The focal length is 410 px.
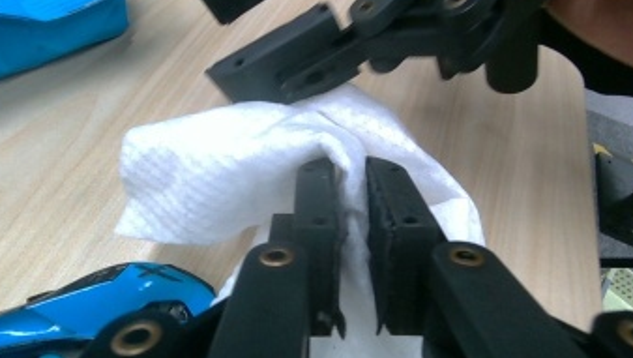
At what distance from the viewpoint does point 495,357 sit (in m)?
0.049

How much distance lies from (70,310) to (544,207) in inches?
7.88

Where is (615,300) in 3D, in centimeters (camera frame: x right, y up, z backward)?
(66.7, -27.2, -92.1)

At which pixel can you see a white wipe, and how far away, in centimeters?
(220,171), 9.7 centimeters

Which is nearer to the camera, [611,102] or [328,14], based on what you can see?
[328,14]

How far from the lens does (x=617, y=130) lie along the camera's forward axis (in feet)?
4.403

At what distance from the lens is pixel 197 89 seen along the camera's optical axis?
19.4cm

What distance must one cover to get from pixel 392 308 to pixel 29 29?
175 mm

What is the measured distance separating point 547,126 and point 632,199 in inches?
47.02

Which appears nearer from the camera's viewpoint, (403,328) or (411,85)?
(403,328)

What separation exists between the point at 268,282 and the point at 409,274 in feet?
0.087

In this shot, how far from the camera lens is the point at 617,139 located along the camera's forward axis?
1313 mm

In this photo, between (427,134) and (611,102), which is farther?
(611,102)

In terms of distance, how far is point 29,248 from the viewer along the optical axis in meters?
0.138

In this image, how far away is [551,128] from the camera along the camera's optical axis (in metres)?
0.235

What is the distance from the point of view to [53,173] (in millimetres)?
155

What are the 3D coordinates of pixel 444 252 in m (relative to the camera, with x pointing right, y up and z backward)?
(0.021, -0.012, -0.068)

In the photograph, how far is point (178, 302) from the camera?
0.121 metres
